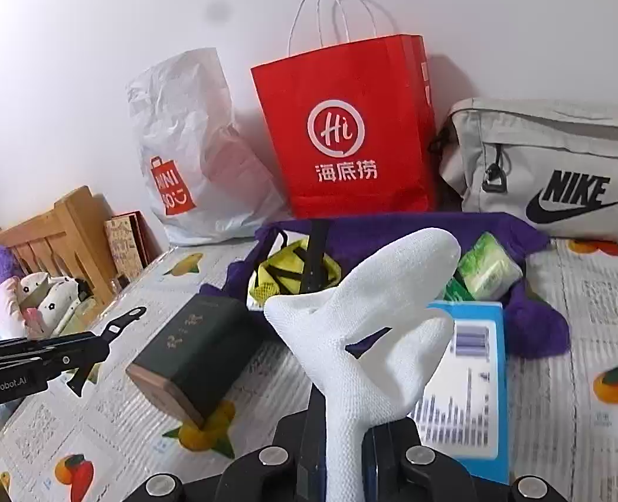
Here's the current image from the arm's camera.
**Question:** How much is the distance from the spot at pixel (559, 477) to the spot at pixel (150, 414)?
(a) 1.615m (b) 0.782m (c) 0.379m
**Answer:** c

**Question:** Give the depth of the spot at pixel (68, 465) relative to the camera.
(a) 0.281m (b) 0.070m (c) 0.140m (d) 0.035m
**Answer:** a

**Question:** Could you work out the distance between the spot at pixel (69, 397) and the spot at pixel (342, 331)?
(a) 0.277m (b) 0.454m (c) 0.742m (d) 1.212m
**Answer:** b

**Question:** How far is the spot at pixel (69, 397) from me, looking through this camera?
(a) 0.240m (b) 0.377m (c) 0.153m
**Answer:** b

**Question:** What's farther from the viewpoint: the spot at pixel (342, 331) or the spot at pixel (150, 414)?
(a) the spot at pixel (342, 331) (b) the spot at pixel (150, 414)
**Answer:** b

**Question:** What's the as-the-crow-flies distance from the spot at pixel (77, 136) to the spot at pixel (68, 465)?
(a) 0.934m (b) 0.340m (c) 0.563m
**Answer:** a

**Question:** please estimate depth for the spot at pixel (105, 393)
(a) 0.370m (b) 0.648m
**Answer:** a

